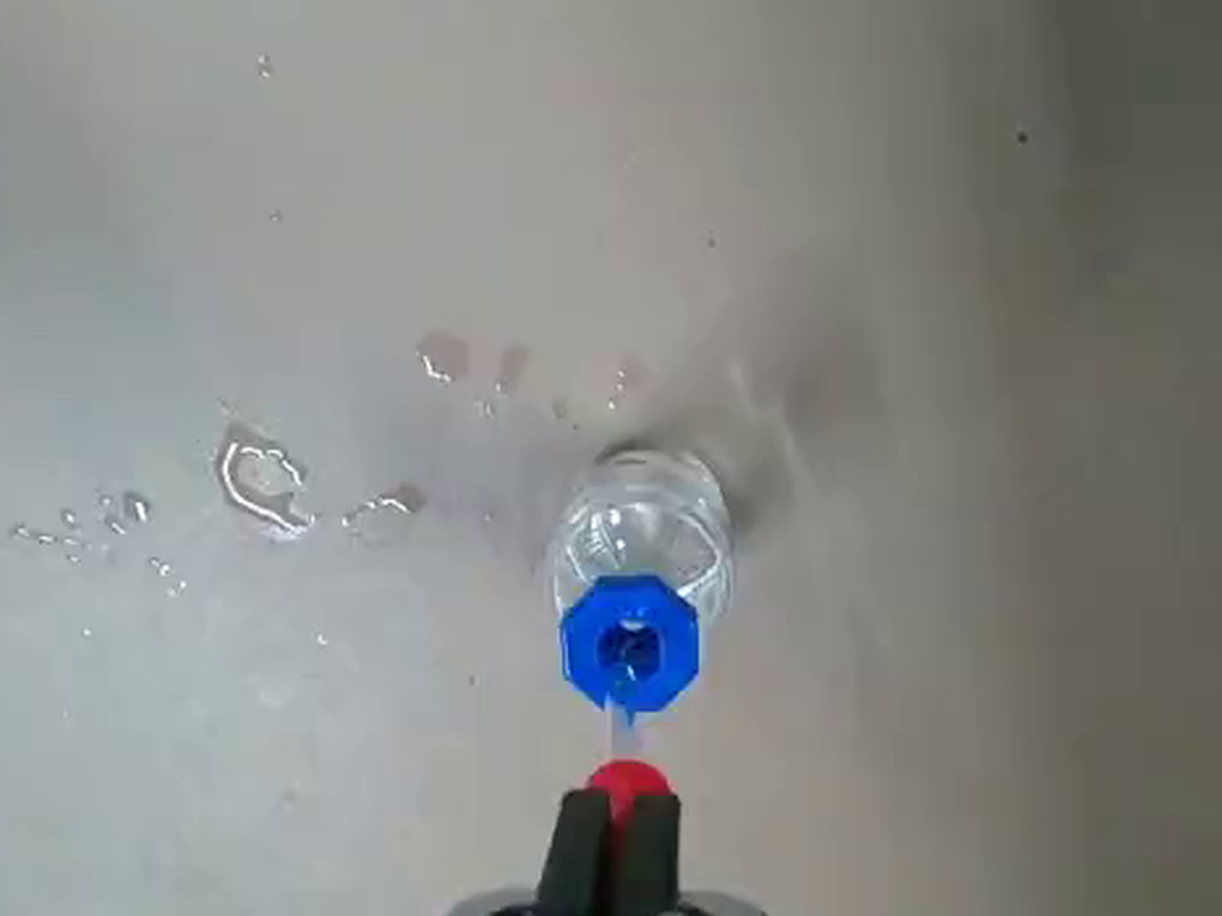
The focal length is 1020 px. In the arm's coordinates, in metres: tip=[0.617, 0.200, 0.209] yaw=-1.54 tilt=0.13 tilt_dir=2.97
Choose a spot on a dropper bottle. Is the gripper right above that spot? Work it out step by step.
Dropper bottle: at (647, 540)
Where the gripper would land: (658, 608)
Gap right in the picture ≈ -0.005 m
Gap up in the picture ≈ 0.007 m
Picture right, in the arm's axes = (cos(yaw), sin(yaw)) = (cos(-1.54), sin(-1.54)) = (0.031, -1.000)
Picture up, in the arm's axes = (-sin(yaw), cos(yaw)) = (1.000, 0.031)
Move = gap right · picture right + gap up · picture up = -0.005 · (0.031, -1.000) + 0.007 · (1.000, 0.031) = (0.007, 0.005) m
Goal = tip + move = (0.617, 0.200) + (0.007, 0.005) = (0.624, 0.205) m
Distance to move = √(0.007² + 0.005²) = 0.009 m
Lined up (within 0.02 m)? 0.009 < 0.02, so yes
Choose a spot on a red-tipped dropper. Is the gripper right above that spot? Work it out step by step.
Red-tipped dropper: at (631, 781)
Where the gripper would land: (658, 608)
Gap right in the picture ≈ 0.001 m
Gap up in the picture ≈ 0.012 m, after correcting for the viewing angle (in raw pixels, the point is below the landing spot)
Picture right, in the arm's axes = (cos(yaw), sin(yaw)) = (cos(-1.54), sin(-1.54)) = (0.031, -1.000)
Picture up, in the arm's axes = (-sin(yaw), cos(yaw)) = (1.000, 0.031)
Move = gap right · picture right + gap up · picture up = 0.001 · (0.031, -1.000) + 0.012 · (1.000, 0.031) = (0.012, -0.001) m
Goal = tip + move = (0.617, 0.200) + (0.012, -0.001) = (0.629, 0.199) m
Distance to move = √(0.012² + (-0.001)²) = 0.012 m
Lined up (within 0.02 m)? 0.012 < 0.02, so yes
